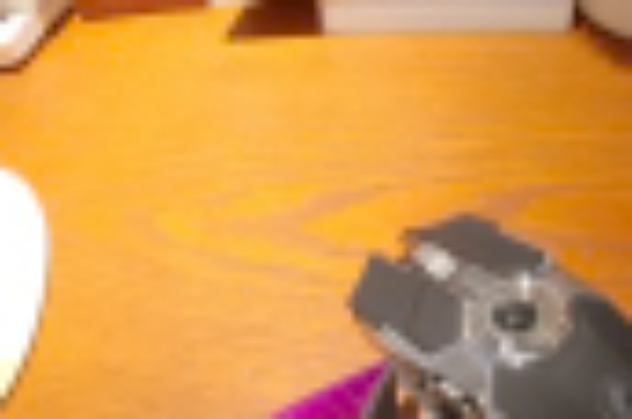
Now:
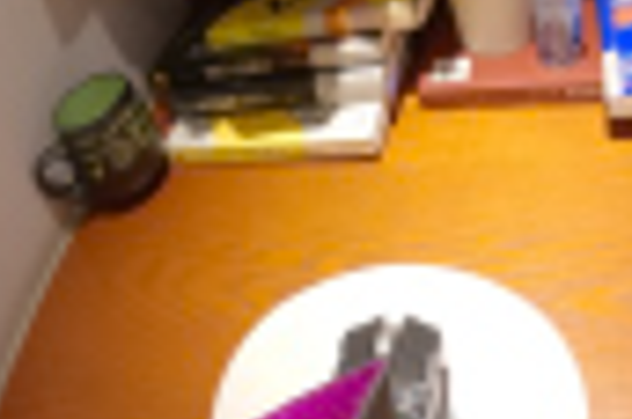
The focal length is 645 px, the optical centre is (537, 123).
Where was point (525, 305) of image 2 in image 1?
[39, 211]
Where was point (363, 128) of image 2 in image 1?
[10, 36]
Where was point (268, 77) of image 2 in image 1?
out of view
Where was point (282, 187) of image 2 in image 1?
out of view
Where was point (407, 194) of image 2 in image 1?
[23, 100]
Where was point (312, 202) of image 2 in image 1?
out of view
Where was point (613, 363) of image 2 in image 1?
[81, 290]
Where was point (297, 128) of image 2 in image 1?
out of view
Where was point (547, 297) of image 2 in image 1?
[64, 206]
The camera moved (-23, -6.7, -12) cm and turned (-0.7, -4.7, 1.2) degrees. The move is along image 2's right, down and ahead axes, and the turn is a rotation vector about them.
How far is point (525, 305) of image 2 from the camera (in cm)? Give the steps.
In image 1: (39, 211)
Lens distortion: too large to triangulate
Estimated depth ≈ 39.8 cm
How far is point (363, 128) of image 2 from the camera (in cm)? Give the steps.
In image 1: (10, 36)
Lens distortion: too large to triangulate
Estimated depth ≈ 51.0 cm
